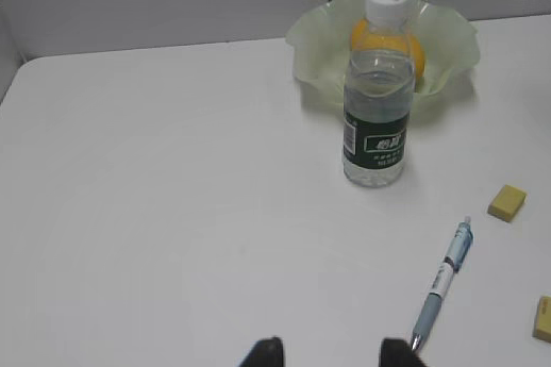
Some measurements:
The span of the eraser at column 511, row 197 from edge to edge is 2.3 centimetres.
Seen from the camera, the pen at column 461, row 244 lies at a depth of 44.3 centimetres.
The camera is separated from the eraser at column 511, row 197 by 47.3 centimetres.
The vector from the bottle at column 380, row 73 to the eraser at column 511, row 197 has a length of 16.5 centimetres.
